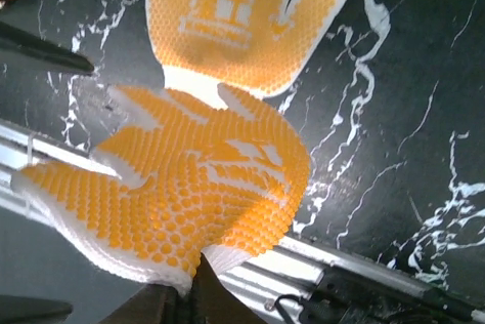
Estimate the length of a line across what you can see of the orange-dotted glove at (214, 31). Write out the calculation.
Real span ≈ 12.4 cm
Edges: (148, 31), (324, 31)
Span in pixels = 324 - 148 = 176 px
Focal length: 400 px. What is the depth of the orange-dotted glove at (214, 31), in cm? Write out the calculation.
Distance = focal length · real span / span in pixels = 400 · 12.4 / 176 = 28.2 cm
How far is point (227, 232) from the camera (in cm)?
12.9
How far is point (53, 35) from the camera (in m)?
0.323
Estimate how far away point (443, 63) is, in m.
0.265
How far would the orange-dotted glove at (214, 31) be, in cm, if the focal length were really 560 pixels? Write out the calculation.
Distance = focal length · real span / span in pixels = 560 · 12.4 / 176 = 39.5 cm
